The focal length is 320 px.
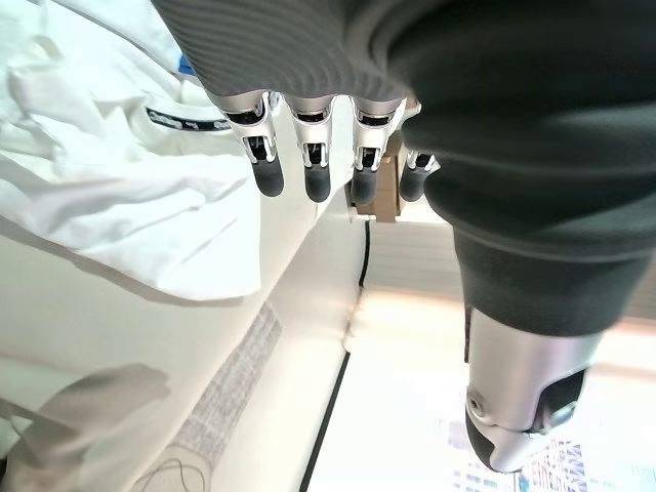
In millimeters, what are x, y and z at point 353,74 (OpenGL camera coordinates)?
(3, 43, -73)

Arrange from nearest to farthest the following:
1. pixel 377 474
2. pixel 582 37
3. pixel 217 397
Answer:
pixel 582 37 → pixel 217 397 → pixel 377 474

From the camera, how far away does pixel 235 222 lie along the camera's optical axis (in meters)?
0.399

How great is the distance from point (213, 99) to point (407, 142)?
0.059m

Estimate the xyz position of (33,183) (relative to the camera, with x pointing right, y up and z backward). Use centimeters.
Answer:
(-21.2, 5.5, -22.2)

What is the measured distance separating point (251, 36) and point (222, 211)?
31.6cm

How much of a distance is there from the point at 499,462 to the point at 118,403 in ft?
1.348

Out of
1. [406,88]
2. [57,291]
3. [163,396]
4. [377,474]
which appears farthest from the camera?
[377,474]

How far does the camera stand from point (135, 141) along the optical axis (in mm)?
260

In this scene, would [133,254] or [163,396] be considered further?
[163,396]

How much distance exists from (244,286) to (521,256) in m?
0.411

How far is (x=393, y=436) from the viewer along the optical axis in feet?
6.911

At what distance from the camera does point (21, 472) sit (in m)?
0.390

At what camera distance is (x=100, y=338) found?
1.073ft

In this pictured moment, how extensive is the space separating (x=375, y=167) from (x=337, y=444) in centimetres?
235.9

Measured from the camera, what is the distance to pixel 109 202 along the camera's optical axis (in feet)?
0.855

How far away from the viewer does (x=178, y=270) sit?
34.1 centimetres

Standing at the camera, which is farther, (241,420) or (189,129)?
(241,420)

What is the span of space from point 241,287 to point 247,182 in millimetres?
145

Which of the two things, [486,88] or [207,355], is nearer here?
[486,88]

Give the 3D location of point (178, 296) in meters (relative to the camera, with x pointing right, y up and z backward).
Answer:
(-0.185, -0.039, -0.372)

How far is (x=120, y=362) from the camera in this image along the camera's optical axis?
0.352 m

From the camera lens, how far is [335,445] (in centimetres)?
213.8
